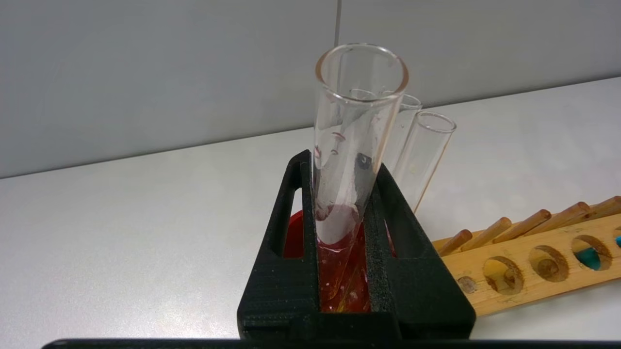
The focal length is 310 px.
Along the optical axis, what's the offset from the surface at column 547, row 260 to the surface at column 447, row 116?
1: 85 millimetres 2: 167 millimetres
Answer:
2
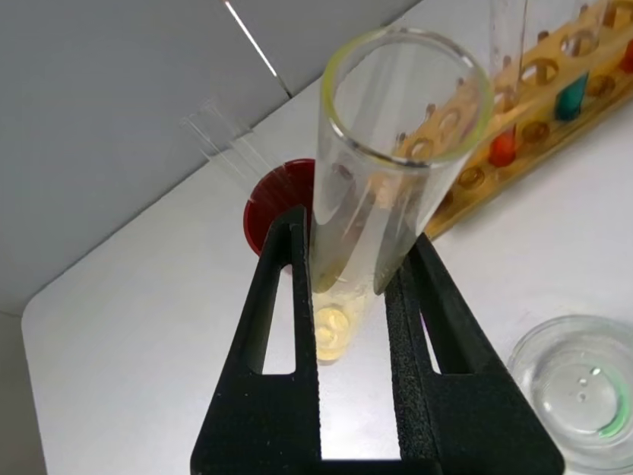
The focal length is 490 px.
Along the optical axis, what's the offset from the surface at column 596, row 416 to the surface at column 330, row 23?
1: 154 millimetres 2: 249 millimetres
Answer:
1
